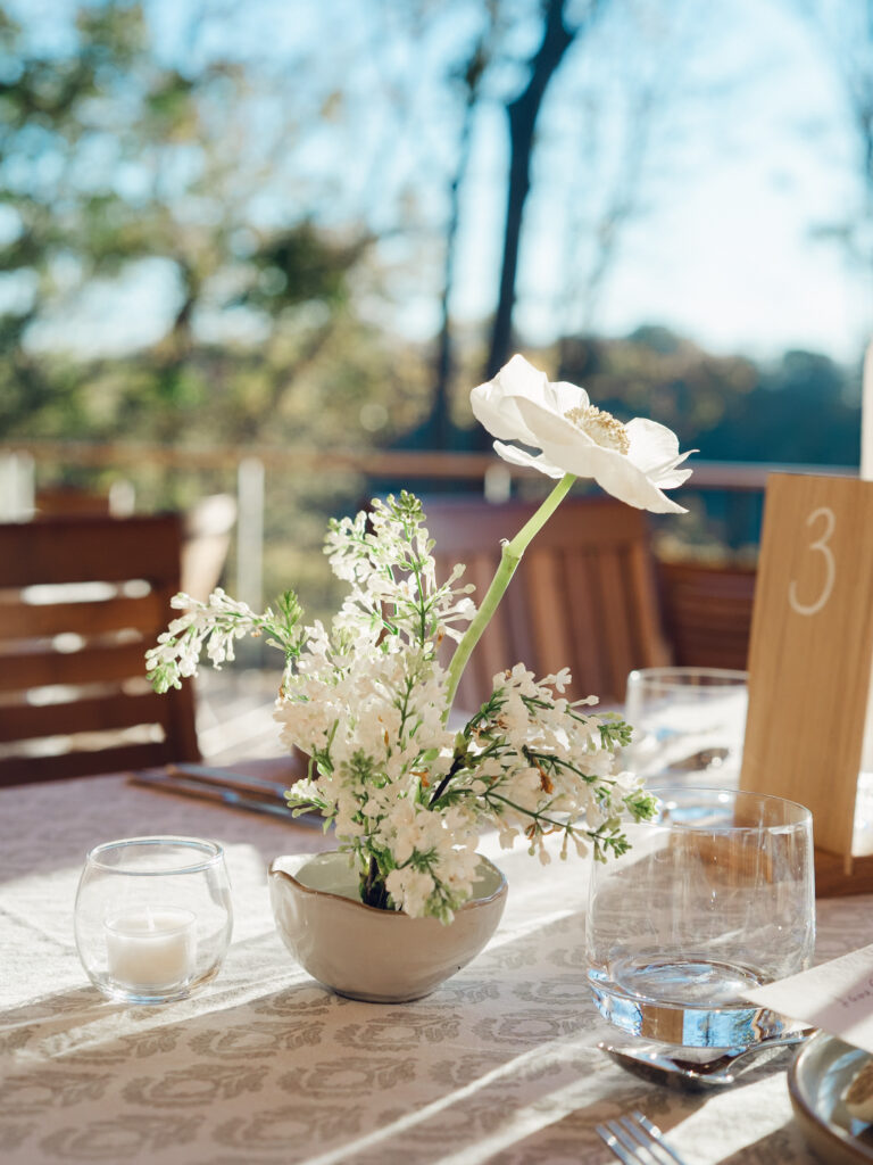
Question: gripper aperture needed for the clear drinking glass at pixel [701, 916] (centimetres)?
Answer: 9.7 centimeters

Question: For this image, determine the depth of the white votive candle. (Unit: centimetres)
Answer: 82.5 centimeters

Question: Could you tell me whether the white votive candle would fit into a gap 8 centimeters wide?
Answer: Yes

